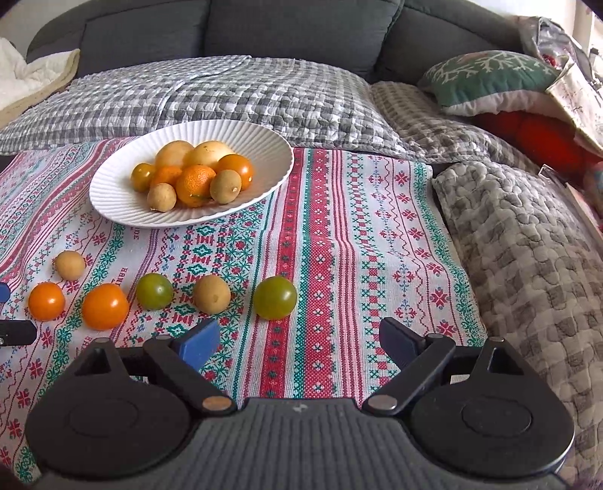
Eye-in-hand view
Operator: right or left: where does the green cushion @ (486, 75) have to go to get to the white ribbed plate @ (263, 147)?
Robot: Left
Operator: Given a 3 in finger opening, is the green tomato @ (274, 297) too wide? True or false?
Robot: False
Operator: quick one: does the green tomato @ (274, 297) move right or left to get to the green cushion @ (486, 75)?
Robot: Right
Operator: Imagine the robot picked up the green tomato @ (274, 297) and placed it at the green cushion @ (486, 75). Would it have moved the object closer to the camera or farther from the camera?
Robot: Farther
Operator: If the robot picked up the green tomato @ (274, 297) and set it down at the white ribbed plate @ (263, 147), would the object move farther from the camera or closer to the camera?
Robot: Farther
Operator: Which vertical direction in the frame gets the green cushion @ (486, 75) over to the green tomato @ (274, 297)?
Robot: Down
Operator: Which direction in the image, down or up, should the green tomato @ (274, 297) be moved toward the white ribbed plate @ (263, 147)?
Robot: Up
